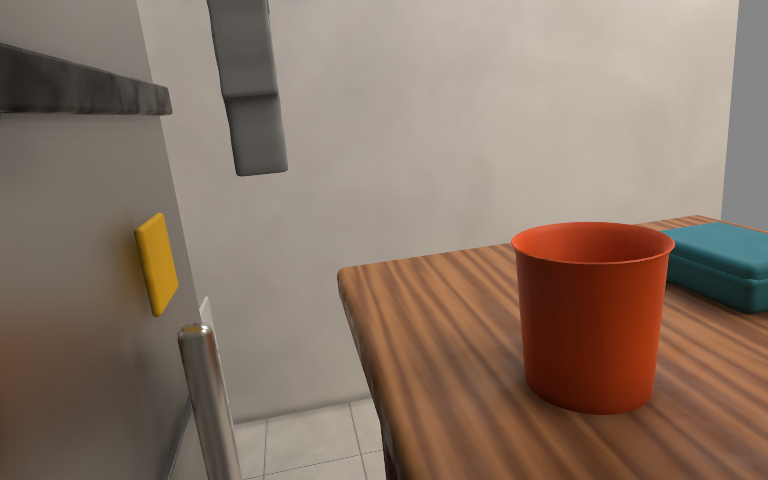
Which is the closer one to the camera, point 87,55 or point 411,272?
point 87,55

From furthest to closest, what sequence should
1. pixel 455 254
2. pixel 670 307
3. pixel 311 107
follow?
1. pixel 311 107
2. pixel 455 254
3. pixel 670 307

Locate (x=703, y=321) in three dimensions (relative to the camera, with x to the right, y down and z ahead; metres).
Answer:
(0.290, 0.074, 0.450)

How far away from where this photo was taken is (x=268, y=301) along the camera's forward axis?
1.688 metres

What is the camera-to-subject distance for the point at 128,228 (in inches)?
12.48

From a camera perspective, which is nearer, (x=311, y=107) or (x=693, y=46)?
(x=311, y=107)

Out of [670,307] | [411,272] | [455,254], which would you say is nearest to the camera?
[670,307]

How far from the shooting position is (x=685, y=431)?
0.312m

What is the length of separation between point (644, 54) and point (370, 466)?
5.451 feet

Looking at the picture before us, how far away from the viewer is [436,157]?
1.684 metres

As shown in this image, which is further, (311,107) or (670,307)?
(311,107)

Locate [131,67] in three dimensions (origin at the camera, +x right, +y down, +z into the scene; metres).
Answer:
(-0.190, -0.130, 0.374)

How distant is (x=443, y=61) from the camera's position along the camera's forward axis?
1.613 metres

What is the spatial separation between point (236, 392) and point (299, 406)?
0.756ft

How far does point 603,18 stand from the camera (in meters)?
1.683

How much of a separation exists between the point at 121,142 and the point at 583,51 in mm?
1716

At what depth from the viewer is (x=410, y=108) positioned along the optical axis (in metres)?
1.628

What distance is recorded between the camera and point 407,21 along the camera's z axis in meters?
1.562

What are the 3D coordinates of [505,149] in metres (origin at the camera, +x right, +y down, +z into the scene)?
(0.423, -0.315, 1.725)

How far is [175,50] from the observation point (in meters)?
1.454

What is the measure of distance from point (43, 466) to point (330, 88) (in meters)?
1.489

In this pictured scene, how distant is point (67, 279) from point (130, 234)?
0.097 metres

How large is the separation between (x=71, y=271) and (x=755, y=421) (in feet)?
1.323
